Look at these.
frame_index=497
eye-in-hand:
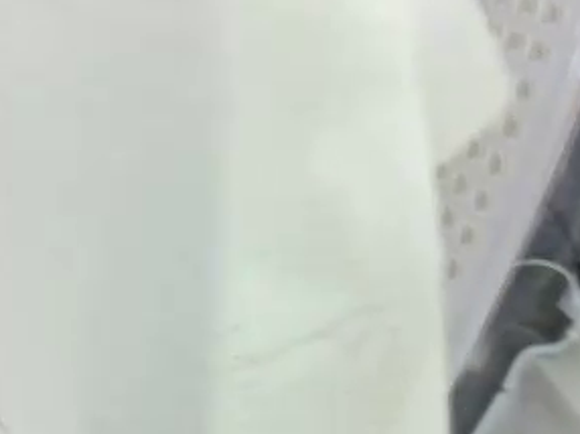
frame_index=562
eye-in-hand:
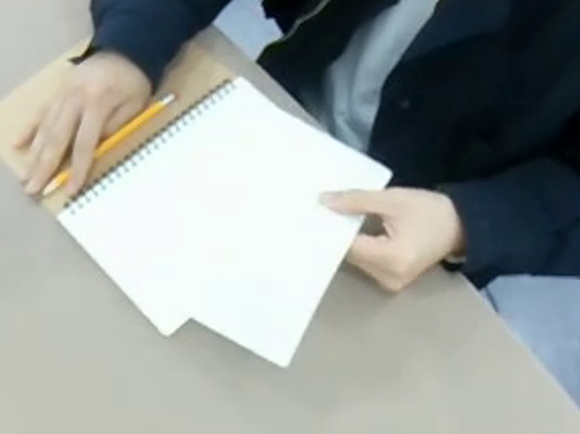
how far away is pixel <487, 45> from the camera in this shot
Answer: About 56.8 cm.
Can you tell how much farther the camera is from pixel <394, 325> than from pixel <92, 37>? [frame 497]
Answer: It's 4.7 cm farther away.
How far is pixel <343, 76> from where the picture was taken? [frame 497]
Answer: 23.4 cm from the camera.
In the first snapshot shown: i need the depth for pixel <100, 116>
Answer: It's roughly 21.3 cm from the lens.
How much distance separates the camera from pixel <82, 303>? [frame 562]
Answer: The camera is 56.4 cm from pixel <82, 303>.
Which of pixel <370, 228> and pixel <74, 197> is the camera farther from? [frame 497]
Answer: Pixel <370, 228>, it's more distant.
